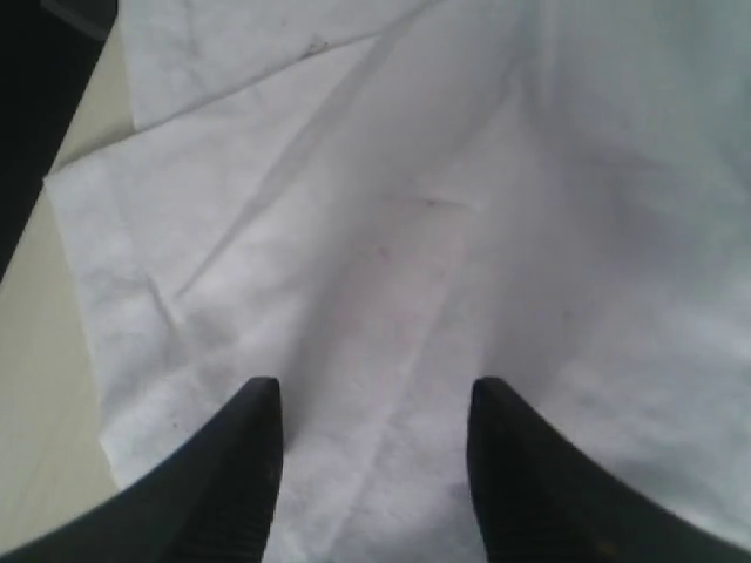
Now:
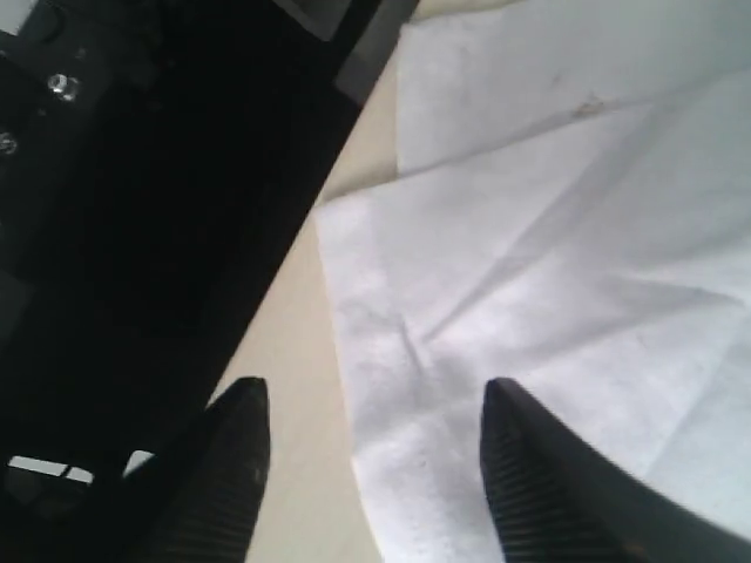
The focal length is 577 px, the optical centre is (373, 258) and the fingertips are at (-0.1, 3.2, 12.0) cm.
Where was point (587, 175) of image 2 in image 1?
[322, 109]
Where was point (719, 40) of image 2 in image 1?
out of view
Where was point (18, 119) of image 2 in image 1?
out of view
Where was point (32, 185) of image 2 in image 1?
out of view
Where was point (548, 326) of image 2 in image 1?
[300, 258]
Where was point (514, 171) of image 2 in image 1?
[252, 113]
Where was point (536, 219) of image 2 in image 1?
[280, 157]
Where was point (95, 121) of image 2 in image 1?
out of view
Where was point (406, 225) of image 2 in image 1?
[147, 181]
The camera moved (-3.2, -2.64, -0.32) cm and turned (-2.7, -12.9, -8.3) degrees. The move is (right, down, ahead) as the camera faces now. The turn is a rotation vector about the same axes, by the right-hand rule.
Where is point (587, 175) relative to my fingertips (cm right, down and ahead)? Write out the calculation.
Same point in image 1: (322, 109)
Lens distortion: small
Corrected for the turn = (322, 109) rotated by (2.7, 12.9, 8.3) degrees = (477, 82)
Shift in x = 477 - 587 = -110 px
Pixels from centre = 477 - 373 = 104 px
Depth = (focal length * move right - pixels from centre * move ahead) / shift = (577 * (-3.2) - 104 * (-0.32)) / (-110) = (-1846.4 - (-33.28)) / (-110) = -1813.12 / (-110) = 16.5 cm
Right of the camera = (x - centre x) * depth / focal length = (587 - 373) * 16.5 / 577 = 6.1 cm
Down from the camera = (y - centre y) * depth / focal length = (175 - 258) * 16.5 / 577 = -2.4 cm
From the fingertips = (right, down, depth) - fingertips = (6.1, -2.4, 16.5) - (-0.1, 3.2, 12.0) = (6.2, -5.6, 4.5) cm
If I closed now, would that point be between the fingertips? no
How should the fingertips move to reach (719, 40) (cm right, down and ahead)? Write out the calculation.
Same point in image 1: out of view, so can't triangulate
Depth ≈ 16.6 cm
Right of the camera ≈ 9.8 cm
Down from the camera ≈ -6.2 cm
From the fingertips = (right, down, depth) - fingertips = (9.8, -6.2, 16.6) - (-0.1, 3.2, 12.0) = (9.9, -9.4, 4.6) cm
If I closed now, would that point be between the fingertips? no
